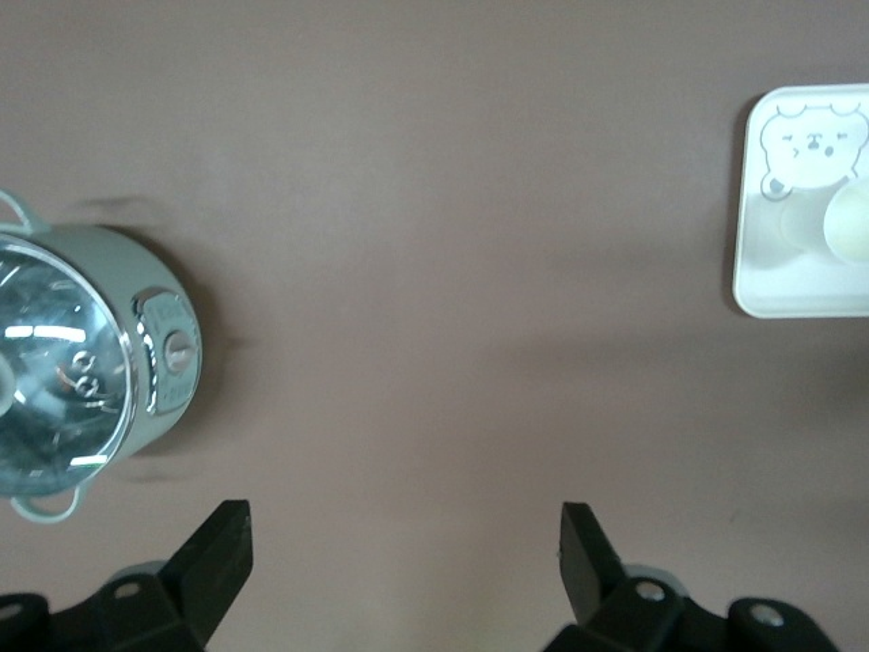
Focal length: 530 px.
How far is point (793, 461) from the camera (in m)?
0.577
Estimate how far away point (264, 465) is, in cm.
60.9
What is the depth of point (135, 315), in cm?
46.2
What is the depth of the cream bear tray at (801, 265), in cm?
51.8
